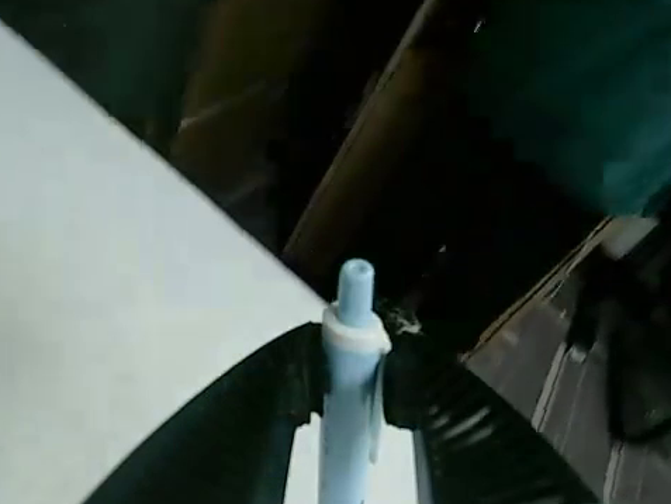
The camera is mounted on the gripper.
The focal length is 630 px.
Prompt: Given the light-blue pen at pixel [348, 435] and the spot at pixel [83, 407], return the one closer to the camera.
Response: The light-blue pen at pixel [348, 435]

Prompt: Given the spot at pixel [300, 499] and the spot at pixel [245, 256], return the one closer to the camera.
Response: The spot at pixel [300, 499]

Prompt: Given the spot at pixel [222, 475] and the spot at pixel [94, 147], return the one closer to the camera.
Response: The spot at pixel [222, 475]

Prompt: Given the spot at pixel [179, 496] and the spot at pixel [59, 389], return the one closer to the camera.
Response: The spot at pixel [179, 496]

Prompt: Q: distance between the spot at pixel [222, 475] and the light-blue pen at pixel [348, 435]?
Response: 5.0 cm

